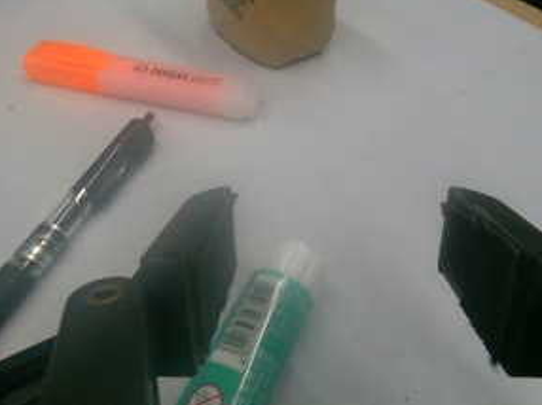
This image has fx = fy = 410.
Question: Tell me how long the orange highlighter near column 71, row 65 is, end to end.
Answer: The physical length of the orange highlighter near column 71, row 65 comes to roughly 121mm.

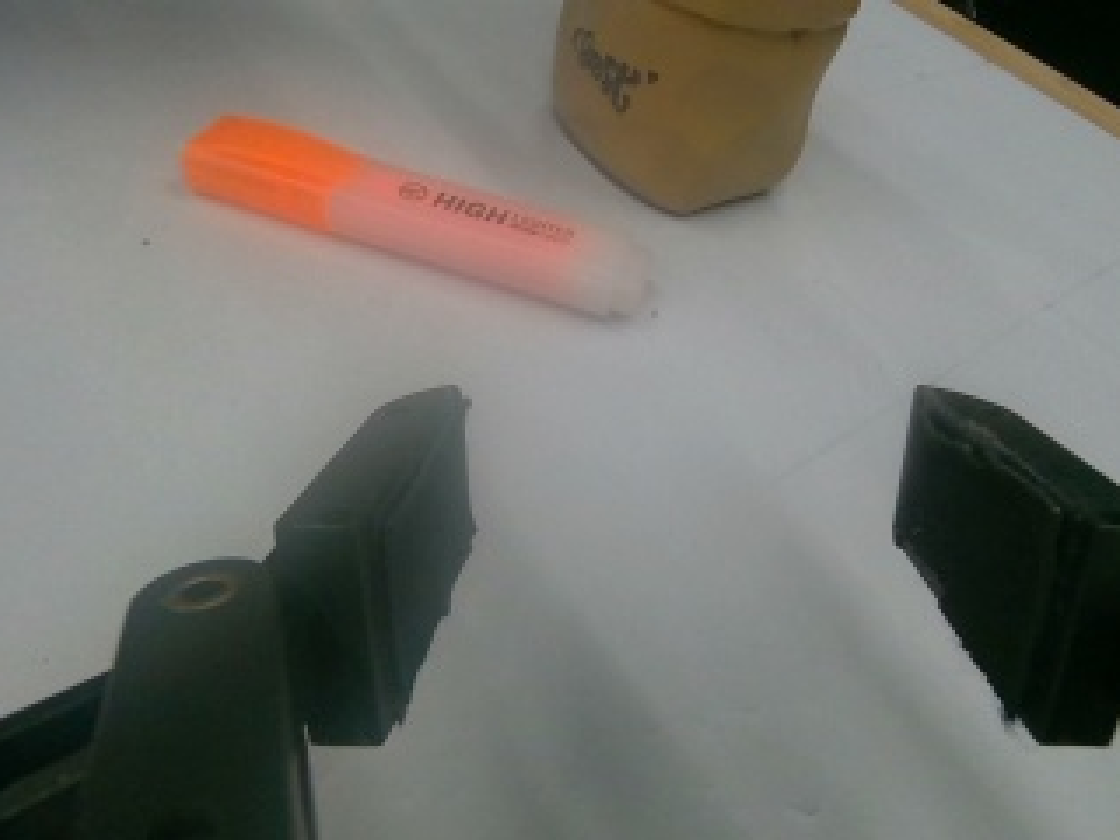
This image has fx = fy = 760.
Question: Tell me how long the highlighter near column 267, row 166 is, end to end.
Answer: The physical length of the highlighter near column 267, row 166 comes to roughly 120mm.

